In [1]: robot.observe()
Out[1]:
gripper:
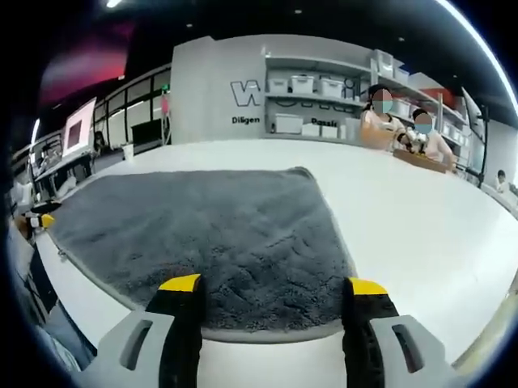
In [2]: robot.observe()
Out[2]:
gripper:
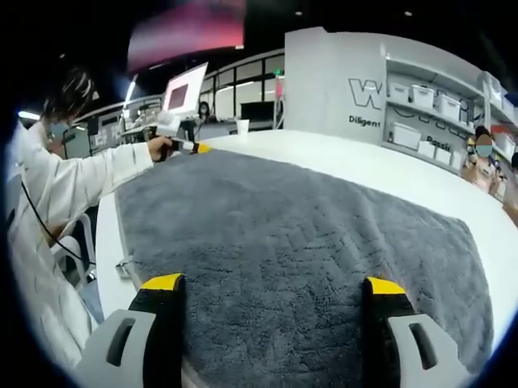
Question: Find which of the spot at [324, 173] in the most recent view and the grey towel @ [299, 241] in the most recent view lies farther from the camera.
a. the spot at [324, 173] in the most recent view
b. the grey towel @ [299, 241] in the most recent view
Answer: a

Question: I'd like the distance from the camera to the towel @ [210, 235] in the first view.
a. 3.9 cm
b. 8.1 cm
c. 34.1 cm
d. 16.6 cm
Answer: d

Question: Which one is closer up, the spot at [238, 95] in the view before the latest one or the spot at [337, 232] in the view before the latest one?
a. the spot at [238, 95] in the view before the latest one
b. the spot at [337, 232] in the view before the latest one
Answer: b

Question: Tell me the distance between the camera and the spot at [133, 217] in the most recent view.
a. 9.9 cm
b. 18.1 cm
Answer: b

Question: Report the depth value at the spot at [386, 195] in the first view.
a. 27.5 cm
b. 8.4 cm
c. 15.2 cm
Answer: a

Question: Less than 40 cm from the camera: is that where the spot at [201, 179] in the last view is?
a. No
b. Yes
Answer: b

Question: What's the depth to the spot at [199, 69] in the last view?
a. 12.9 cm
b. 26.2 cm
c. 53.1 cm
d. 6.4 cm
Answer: c

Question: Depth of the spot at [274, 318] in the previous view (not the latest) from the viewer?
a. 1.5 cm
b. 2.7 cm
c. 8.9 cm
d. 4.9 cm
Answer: c

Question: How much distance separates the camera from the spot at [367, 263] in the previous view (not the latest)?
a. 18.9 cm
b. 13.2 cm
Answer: b

